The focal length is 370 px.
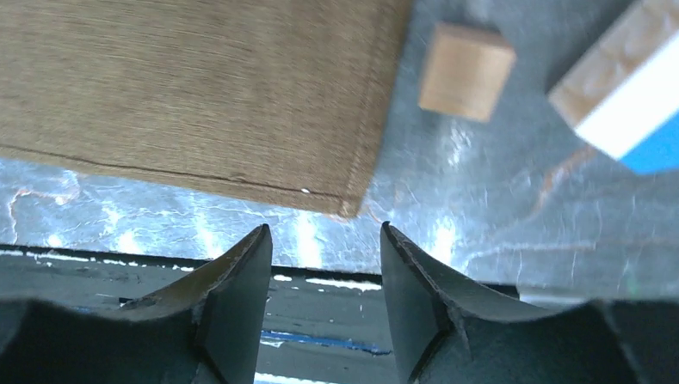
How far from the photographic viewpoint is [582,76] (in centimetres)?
13.5

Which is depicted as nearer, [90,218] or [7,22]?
[7,22]

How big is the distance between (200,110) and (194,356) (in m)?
0.14

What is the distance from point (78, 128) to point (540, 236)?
0.807 feet

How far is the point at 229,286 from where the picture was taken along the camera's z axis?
0.282 ft

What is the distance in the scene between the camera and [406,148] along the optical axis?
170 millimetres

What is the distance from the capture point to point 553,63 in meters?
0.14

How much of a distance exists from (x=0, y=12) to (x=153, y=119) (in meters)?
0.08

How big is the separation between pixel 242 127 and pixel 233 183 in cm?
3.4

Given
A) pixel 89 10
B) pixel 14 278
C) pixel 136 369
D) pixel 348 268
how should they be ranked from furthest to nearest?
pixel 14 278 → pixel 348 268 → pixel 89 10 → pixel 136 369

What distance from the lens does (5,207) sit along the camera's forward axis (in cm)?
24.1

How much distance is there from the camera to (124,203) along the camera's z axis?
0.22 m

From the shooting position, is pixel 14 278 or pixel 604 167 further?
pixel 14 278

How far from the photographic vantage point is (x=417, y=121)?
162mm

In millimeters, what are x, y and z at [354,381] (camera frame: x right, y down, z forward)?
(12, 146, 285)

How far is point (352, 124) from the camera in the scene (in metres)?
0.17

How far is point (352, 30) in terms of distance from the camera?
5.73 inches

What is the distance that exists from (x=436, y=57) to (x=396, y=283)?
7.4 cm

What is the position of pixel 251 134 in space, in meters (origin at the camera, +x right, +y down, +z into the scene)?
(-0.043, -0.028, 0.179)

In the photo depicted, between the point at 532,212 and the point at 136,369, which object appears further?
the point at 532,212

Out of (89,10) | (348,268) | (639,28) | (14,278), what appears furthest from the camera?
(14,278)

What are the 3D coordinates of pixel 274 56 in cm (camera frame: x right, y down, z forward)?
(-2.8, -5.7, 15.6)

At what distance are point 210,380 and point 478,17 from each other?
0.465 feet
